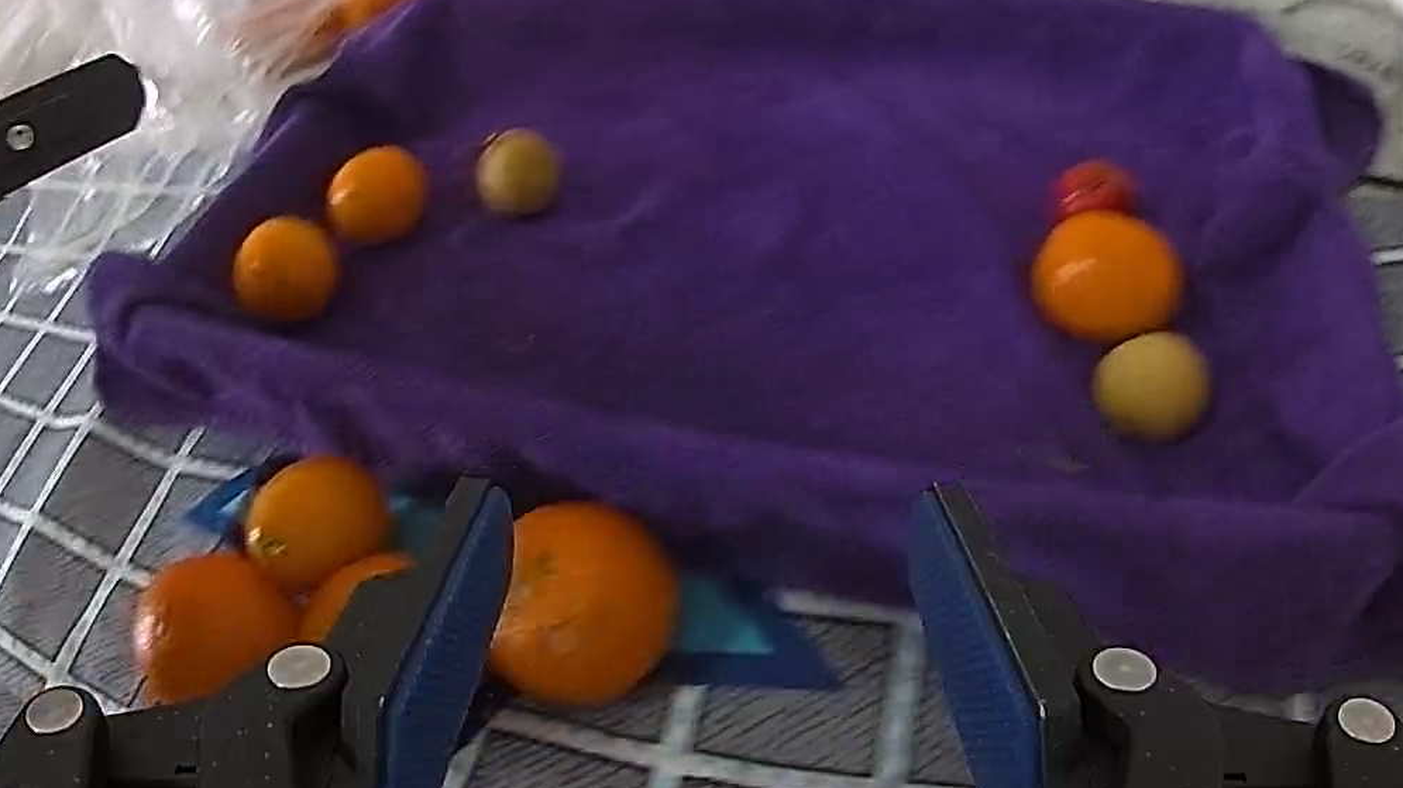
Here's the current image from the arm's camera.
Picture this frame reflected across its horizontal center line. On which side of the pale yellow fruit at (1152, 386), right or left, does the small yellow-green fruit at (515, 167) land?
left
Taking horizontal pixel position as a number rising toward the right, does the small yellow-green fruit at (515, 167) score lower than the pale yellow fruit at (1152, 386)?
yes
